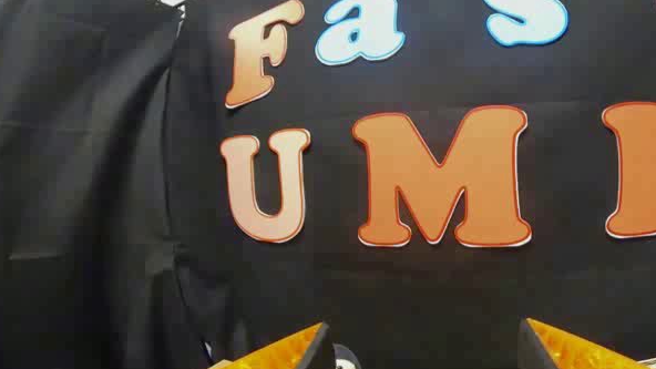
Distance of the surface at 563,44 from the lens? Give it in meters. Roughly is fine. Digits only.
0.59
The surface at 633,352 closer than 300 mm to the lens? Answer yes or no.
no
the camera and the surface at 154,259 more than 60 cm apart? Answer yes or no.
yes
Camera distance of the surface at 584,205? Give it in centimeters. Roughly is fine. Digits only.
57
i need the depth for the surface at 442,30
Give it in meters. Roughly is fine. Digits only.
0.73
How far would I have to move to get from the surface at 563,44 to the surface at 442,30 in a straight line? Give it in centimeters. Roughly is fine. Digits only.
28
